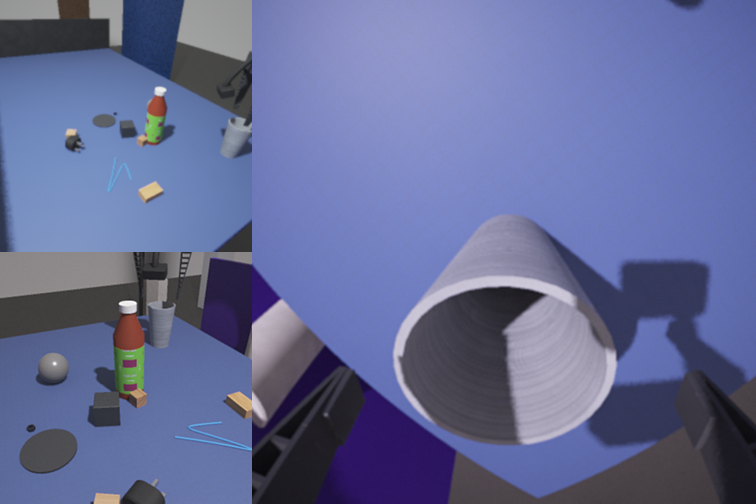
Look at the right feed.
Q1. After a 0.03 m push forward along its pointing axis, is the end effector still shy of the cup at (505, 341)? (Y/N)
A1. Y

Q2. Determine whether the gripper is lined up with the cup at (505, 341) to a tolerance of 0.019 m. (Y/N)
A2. N

